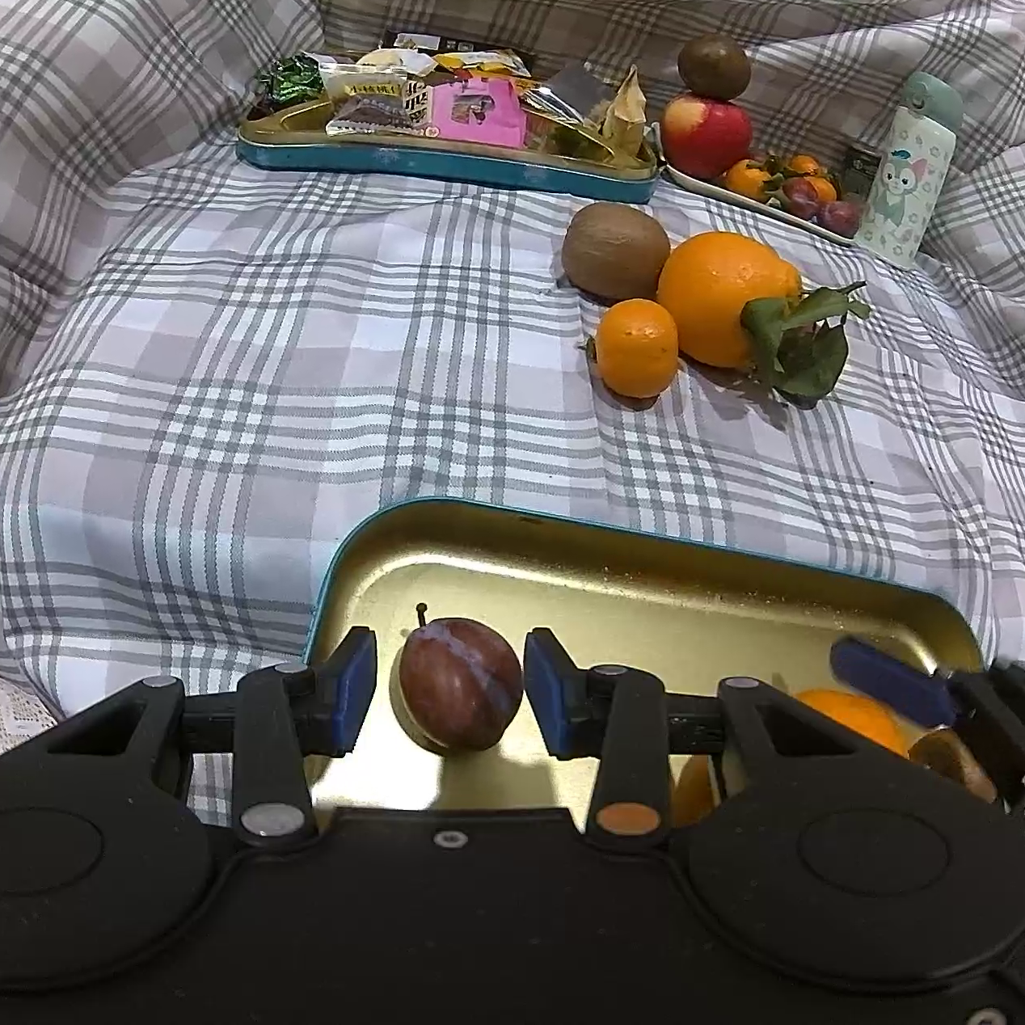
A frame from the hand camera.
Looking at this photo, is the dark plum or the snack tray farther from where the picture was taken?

the snack tray

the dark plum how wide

1.6 inches

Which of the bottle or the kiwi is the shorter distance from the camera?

the kiwi

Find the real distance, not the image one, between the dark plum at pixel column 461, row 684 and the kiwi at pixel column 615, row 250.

8.9 inches

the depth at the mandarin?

9.6 inches

